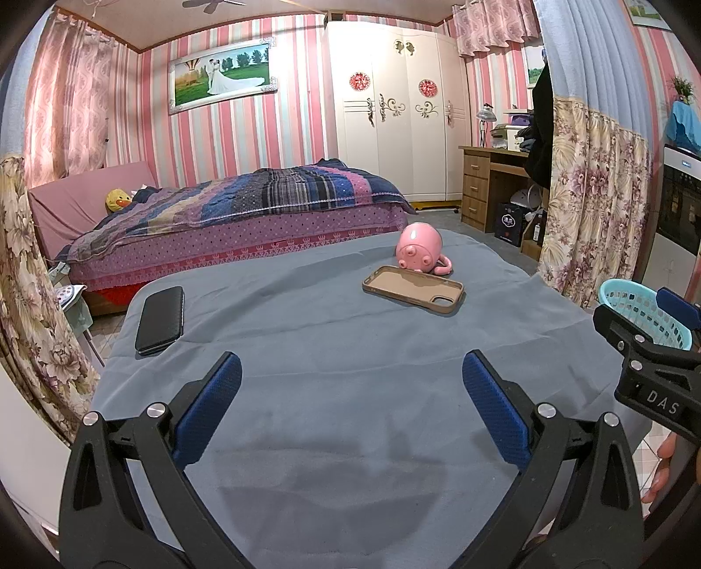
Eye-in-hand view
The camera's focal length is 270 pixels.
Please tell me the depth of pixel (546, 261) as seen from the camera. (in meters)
approximately 0.859 m
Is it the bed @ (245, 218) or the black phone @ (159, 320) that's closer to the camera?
the black phone
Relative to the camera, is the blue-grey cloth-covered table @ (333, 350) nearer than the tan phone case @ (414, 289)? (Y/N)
Y
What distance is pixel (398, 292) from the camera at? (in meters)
approximately 0.400 m
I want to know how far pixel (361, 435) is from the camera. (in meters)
approximately 0.203 m
